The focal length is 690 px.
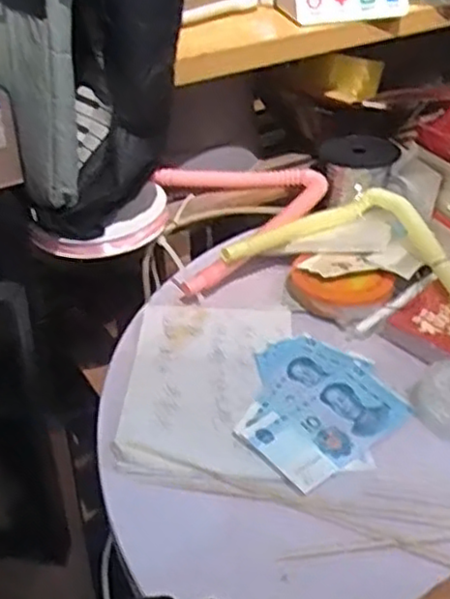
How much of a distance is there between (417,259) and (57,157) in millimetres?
363

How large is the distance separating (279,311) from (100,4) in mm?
329

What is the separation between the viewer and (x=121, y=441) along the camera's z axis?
547 millimetres

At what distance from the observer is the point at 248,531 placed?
0.488m

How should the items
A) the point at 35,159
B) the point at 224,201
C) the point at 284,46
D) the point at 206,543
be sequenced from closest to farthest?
the point at 206,543 < the point at 35,159 < the point at 284,46 < the point at 224,201

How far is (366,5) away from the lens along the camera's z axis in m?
0.709

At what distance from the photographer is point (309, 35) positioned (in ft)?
2.273

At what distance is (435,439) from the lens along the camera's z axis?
55.7cm

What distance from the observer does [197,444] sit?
54.6cm

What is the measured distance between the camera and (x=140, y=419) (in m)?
0.563

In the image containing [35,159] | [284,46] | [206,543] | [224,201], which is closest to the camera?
[206,543]

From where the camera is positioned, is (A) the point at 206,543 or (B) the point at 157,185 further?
(B) the point at 157,185

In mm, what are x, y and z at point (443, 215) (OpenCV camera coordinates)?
(238, -92, 764)

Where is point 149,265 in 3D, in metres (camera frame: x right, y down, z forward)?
(-0.081, -0.037, 0.735)

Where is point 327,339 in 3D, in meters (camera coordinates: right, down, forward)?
(0.096, 0.037, 0.663)

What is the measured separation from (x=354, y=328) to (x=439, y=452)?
15.4 cm

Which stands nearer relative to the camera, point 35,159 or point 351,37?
point 35,159

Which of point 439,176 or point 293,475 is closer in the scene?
point 293,475

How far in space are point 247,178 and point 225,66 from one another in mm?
168

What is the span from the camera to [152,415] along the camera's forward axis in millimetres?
566

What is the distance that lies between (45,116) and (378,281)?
1.151 feet

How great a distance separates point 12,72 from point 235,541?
0.439 m

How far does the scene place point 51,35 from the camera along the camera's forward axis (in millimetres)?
546
